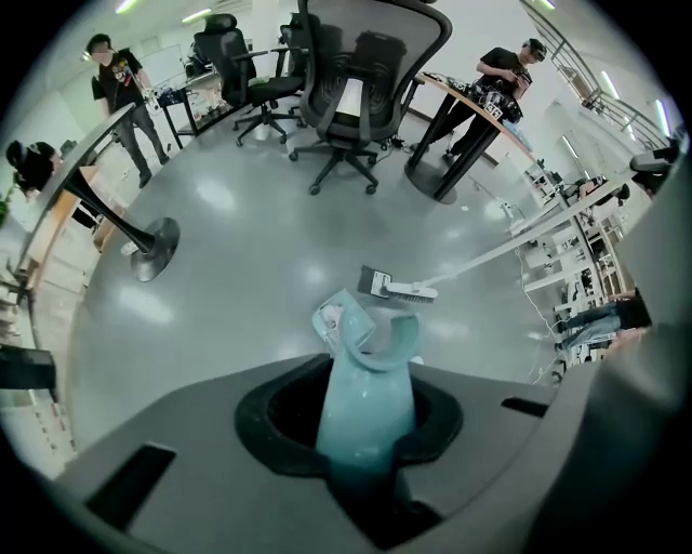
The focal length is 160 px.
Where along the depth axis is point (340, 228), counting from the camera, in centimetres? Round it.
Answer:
97
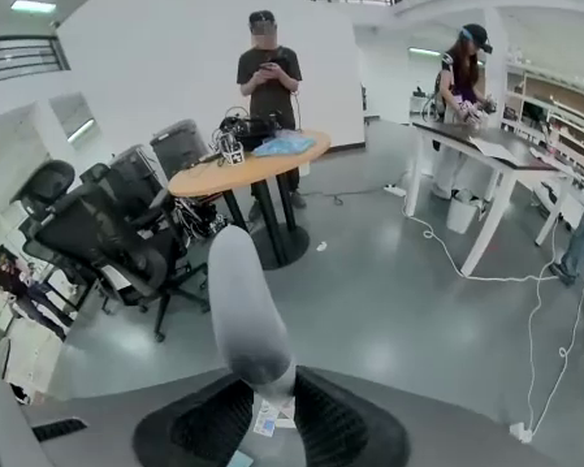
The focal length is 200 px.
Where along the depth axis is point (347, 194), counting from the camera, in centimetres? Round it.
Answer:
221
